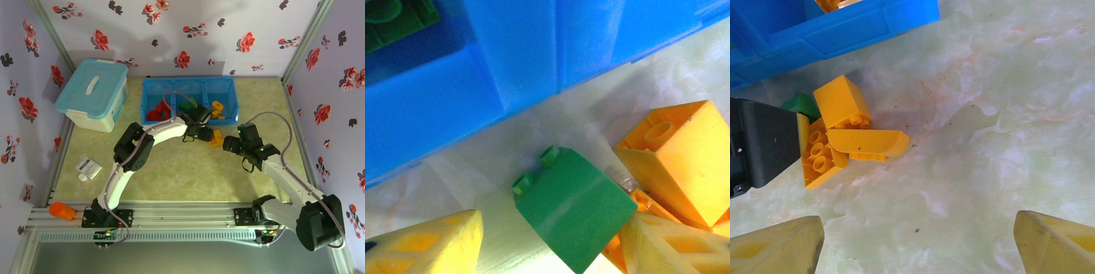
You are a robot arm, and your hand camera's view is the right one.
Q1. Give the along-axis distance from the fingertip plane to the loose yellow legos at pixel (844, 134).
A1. about 10cm

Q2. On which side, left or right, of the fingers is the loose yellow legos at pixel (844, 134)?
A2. left

